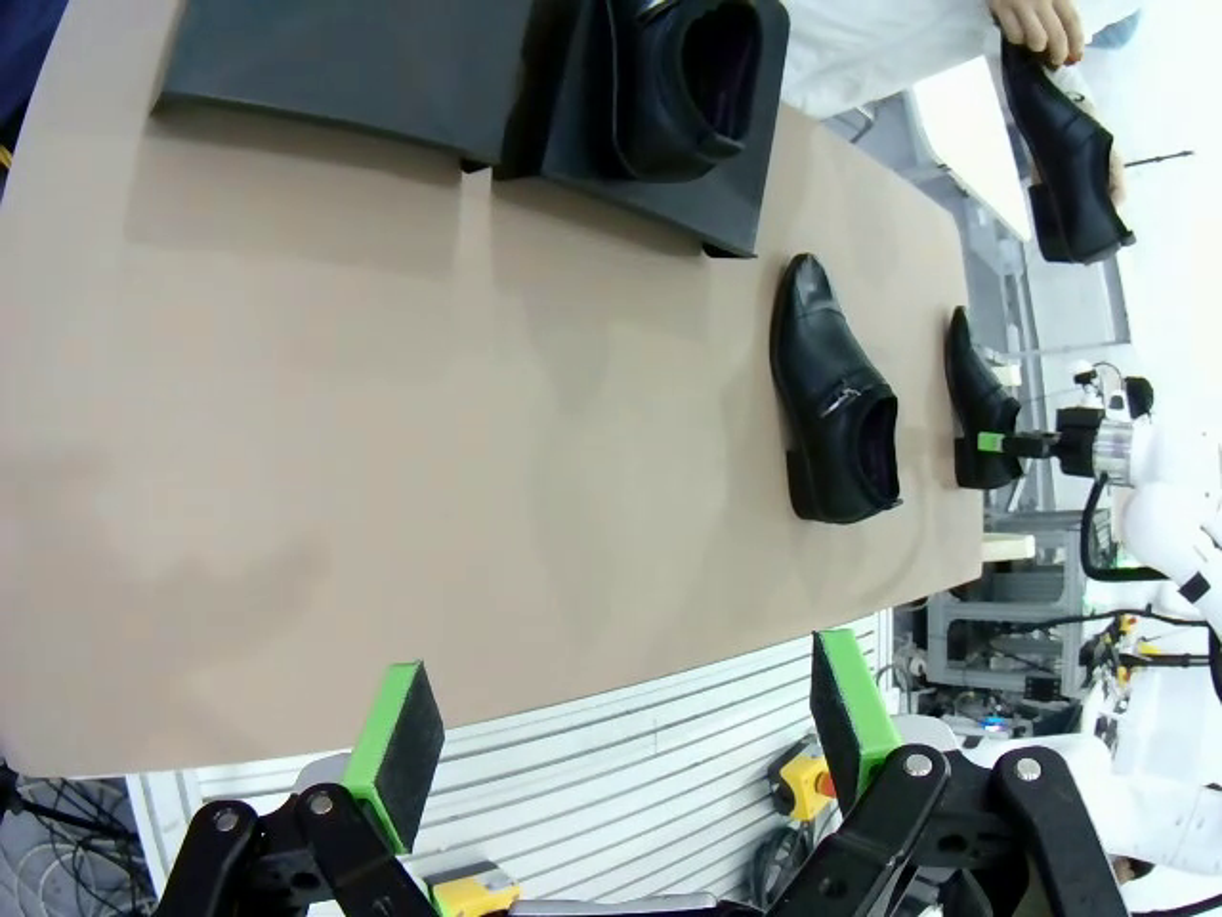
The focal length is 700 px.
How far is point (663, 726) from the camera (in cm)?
73.7
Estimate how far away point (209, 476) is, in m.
0.343
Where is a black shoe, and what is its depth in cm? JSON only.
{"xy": [842, 409], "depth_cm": 61.3}
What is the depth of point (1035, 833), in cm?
7.6
